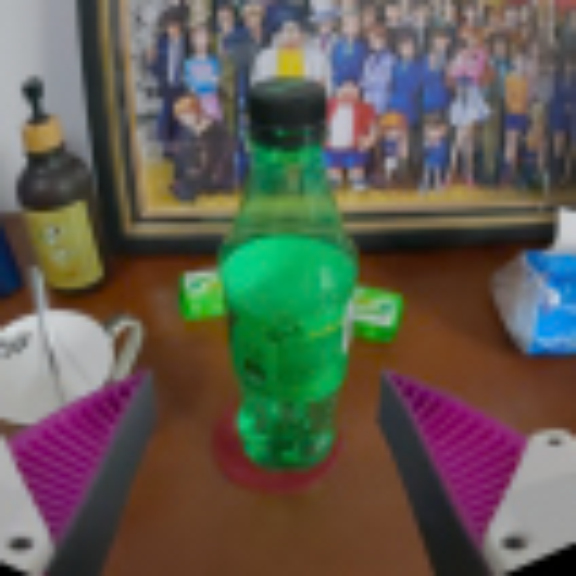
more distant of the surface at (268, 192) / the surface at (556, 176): The surface at (556, 176).
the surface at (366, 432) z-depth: 13 inches.
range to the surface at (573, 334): 14 inches.
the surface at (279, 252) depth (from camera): 7 inches.
